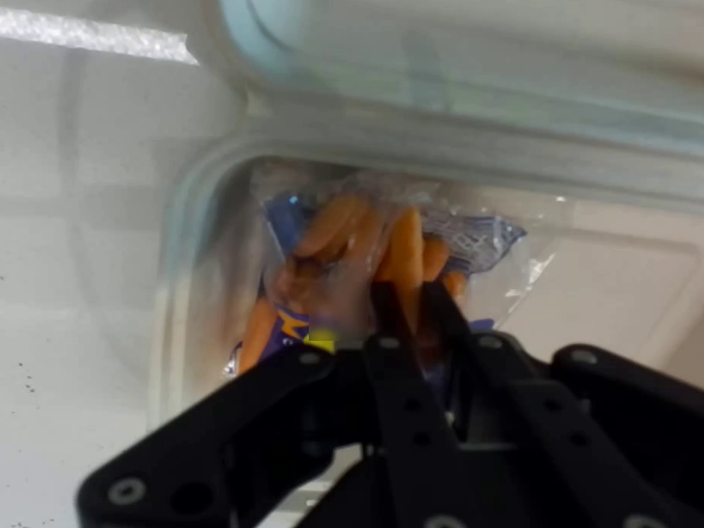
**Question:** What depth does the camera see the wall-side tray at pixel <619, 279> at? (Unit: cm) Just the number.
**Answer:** 23.3

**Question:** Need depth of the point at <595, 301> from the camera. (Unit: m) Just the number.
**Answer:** 0.238

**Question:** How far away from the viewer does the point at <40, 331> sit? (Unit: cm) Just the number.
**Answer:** 20.9

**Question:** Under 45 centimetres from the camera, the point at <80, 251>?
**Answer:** yes

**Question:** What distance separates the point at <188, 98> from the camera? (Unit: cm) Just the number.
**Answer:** 16.7

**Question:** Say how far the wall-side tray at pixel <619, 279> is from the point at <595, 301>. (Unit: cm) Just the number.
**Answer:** 1.3

